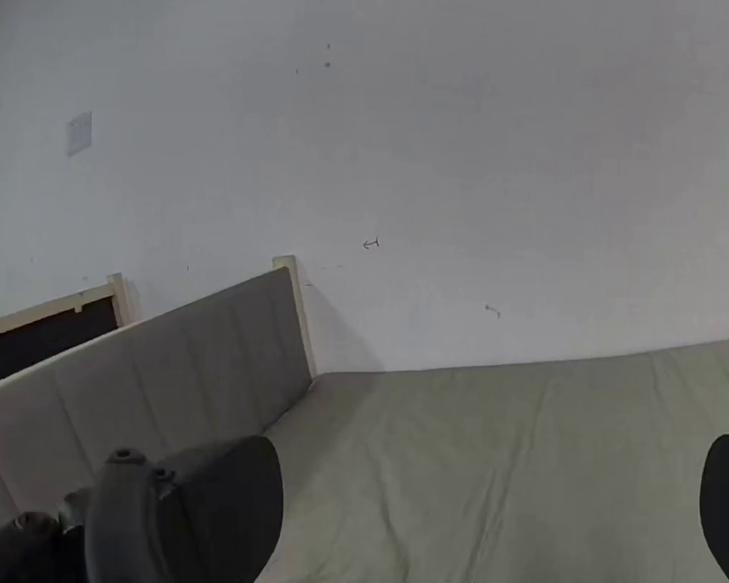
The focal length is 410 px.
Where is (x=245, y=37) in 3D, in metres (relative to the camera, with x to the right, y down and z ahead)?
(-0.450, -0.803, 1.180)

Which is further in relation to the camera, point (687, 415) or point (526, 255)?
point (526, 255)

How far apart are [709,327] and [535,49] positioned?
0.967m

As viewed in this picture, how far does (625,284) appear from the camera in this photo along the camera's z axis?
96.4 cm

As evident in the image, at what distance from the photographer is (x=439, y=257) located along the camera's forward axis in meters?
1.127

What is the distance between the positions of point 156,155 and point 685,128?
5.756 feet

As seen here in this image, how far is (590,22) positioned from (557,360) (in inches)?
38.39

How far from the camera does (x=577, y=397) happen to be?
2.789 feet

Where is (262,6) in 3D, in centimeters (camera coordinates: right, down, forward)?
(-40.2, -89.9, 113.4)

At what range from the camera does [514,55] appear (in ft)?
3.009

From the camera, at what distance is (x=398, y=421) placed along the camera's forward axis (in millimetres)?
942

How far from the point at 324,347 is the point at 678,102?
1.286 metres

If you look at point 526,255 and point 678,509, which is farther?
point 526,255

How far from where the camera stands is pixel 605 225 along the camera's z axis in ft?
3.107

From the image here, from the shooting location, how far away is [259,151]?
1246mm

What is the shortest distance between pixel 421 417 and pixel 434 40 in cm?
99.1

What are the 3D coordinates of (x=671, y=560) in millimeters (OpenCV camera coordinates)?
(369, 385, 365)

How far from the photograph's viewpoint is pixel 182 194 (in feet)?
4.562

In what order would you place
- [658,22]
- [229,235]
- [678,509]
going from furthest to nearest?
[229,235], [658,22], [678,509]

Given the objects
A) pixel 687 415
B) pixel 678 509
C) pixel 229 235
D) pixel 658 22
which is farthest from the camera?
pixel 229 235

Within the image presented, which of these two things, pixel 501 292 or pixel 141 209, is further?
pixel 141 209

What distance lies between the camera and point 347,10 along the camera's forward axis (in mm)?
1044

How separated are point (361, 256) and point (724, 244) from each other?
1070 millimetres
